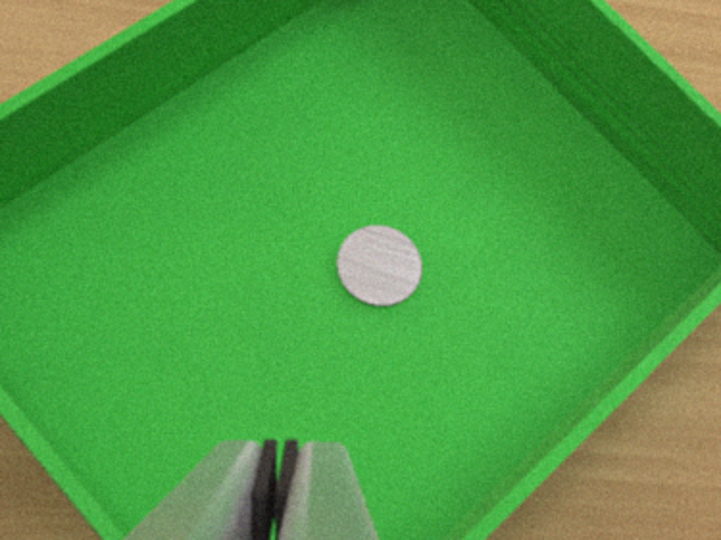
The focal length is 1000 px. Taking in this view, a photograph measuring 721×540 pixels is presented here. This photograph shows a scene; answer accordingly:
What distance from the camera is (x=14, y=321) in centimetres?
27.1

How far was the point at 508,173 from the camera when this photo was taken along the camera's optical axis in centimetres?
31.3

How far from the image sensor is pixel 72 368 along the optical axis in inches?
10.58

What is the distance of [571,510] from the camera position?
11.02 inches

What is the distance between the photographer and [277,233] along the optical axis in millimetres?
293

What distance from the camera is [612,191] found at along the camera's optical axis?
31.7cm

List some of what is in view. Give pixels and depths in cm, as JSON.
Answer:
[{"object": "coin", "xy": [379, 266], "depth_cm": 29.2}, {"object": "tray", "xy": [302, 133], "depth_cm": 30.6}]

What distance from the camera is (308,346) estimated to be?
0.924ft

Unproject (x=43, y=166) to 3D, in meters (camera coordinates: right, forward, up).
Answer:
(-0.088, 0.280, 0.029)

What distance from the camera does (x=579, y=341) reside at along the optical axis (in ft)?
0.971

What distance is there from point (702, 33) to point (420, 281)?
0.481 feet

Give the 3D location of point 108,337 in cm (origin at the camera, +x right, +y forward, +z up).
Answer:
(-6.8, 27.3, -1.8)
